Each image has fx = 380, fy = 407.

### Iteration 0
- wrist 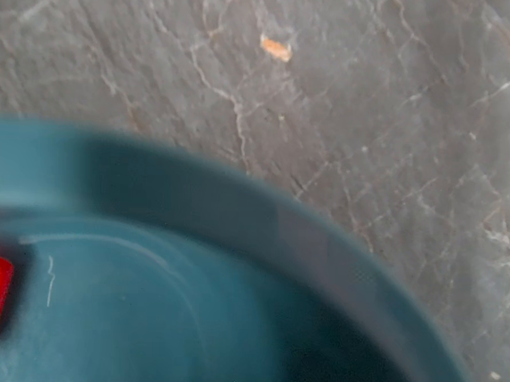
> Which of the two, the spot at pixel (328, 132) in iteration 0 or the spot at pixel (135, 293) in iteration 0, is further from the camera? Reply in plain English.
Looking at the spot at pixel (328, 132) in iteration 0 and the spot at pixel (135, 293) in iteration 0, the one further back is the spot at pixel (328, 132) in iteration 0.

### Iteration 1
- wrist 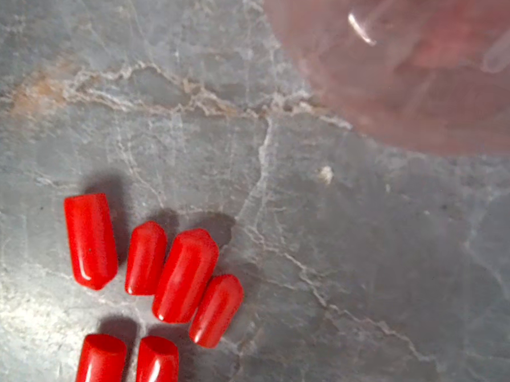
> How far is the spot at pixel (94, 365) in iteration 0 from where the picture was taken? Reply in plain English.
The spot at pixel (94, 365) in iteration 0 lies at roughly 8.3cm from the camera.

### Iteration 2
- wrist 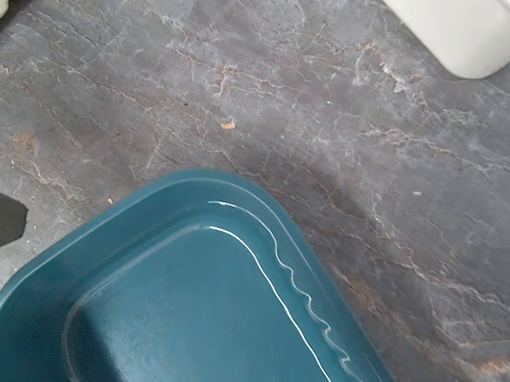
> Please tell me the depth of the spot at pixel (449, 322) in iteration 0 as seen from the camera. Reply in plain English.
The depth at the spot at pixel (449, 322) in iteration 0 is 12.6cm.

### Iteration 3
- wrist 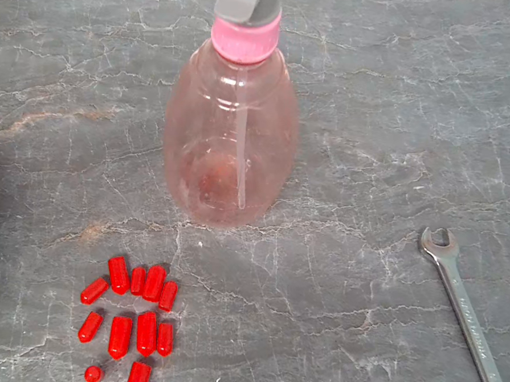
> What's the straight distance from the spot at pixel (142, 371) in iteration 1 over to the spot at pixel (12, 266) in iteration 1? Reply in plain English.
Taking depth into account, the spot at pixel (142, 371) in iteration 1 and the spot at pixel (12, 266) in iteration 1 are 4.7cm apart.
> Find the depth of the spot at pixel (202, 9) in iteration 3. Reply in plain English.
The spot at pixel (202, 9) in iteration 3 is at a depth of 38.9cm.

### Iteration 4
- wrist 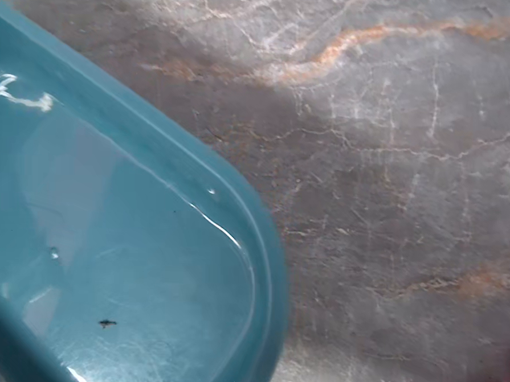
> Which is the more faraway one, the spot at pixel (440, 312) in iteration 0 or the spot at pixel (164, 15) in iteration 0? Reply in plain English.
Comparing the spot at pixel (164, 15) in iteration 0 and the spot at pixel (440, 312) in iteration 0, the more distant object is the spot at pixel (440, 312) in iteration 0.
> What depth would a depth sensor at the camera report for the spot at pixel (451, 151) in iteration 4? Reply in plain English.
The depth at the spot at pixel (451, 151) in iteration 4 is 17.9cm.
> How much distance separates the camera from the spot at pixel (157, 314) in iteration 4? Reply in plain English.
Measured from the camera, the spot at pixel (157, 314) in iteration 4 is 17.6cm away.
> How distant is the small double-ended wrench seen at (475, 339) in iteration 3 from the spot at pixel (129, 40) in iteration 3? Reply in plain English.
distance from the spot at pixel (129, 40) in iteration 3 to the small double-ended wrench seen at (475, 339) in iteration 3 is roughly 35.1cm
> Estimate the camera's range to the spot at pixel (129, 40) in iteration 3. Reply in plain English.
Measured from the camera, the spot at pixel (129, 40) in iteration 3 is 35.4cm away.
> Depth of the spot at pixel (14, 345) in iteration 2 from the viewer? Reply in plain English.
The camera's distance to the spot at pixel (14, 345) in iteration 2 comes out to 17.3cm.
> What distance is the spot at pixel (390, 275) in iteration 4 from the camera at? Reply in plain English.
The depth at the spot at pixel (390, 275) in iteration 4 is 17.1cm.
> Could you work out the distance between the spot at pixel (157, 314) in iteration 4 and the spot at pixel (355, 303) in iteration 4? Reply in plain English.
Between the spot at pixel (157, 314) in iteration 4 and the spot at pixel (355, 303) in iteration 4, the distance is 9.0cm.
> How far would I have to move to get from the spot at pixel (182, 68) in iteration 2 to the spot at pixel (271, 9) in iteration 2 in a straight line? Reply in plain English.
From the spot at pixel (182, 68) in iteration 2 to the spot at pixel (271, 9) in iteration 2 it is 7.0cm.
